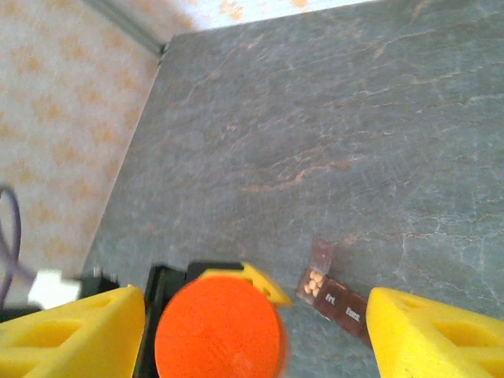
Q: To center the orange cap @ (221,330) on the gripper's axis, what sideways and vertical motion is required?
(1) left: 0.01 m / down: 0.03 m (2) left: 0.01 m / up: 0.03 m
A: 1
